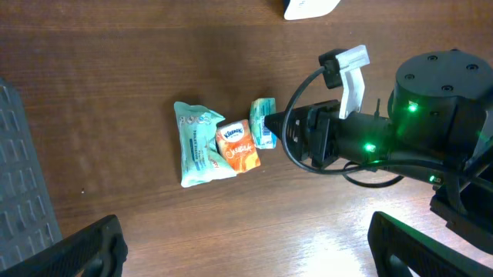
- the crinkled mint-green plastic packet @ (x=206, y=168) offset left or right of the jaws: Left by 0.059 m
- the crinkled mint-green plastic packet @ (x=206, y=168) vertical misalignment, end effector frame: Down by 0.122 m
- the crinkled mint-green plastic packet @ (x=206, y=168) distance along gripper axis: 0.231 m
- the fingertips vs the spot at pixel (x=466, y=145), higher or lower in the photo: Lower
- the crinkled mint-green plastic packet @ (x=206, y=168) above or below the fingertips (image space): Above
